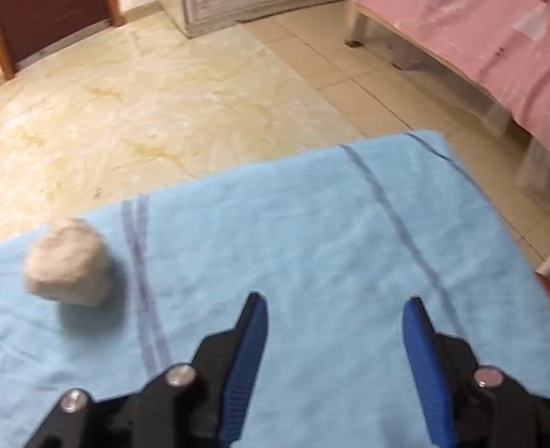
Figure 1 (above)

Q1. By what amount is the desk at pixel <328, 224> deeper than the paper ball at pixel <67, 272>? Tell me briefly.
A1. The desk at pixel <328, 224> is farther by 0.048 m.

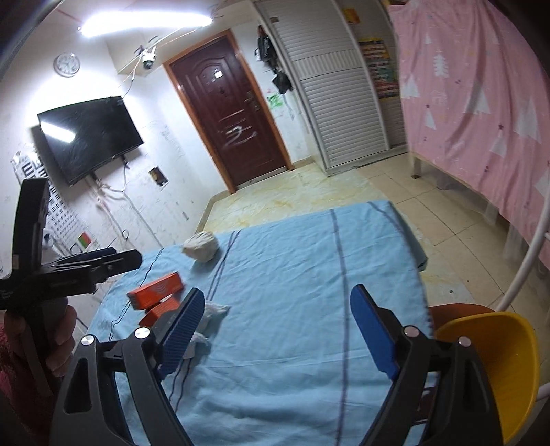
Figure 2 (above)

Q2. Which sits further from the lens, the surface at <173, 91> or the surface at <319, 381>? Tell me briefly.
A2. It would be the surface at <173, 91>.

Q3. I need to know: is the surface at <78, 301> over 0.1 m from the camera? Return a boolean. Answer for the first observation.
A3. True

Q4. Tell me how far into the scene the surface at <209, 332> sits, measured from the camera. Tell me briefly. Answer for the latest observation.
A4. Its depth is about 0.210 m.

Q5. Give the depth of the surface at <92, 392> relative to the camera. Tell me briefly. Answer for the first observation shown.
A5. Roughly 0.182 m from the viewpoint.

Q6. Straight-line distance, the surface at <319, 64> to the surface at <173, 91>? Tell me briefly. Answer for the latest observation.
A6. It comes to 1.713 m.

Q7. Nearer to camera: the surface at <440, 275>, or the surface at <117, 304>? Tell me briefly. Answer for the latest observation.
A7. Should be the surface at <117, 304>.

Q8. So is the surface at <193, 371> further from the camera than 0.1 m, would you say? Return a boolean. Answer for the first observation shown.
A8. False

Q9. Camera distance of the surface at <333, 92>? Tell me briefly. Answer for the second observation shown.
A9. Approximately 1.593 m.

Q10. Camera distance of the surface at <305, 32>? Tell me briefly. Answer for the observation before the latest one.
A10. It's about 1.827 m away.

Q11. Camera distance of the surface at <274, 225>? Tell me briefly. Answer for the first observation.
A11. Looks like 0.238 m.

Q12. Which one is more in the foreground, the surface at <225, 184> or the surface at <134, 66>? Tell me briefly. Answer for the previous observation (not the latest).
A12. The nearer one is the surface at <225, 184>.

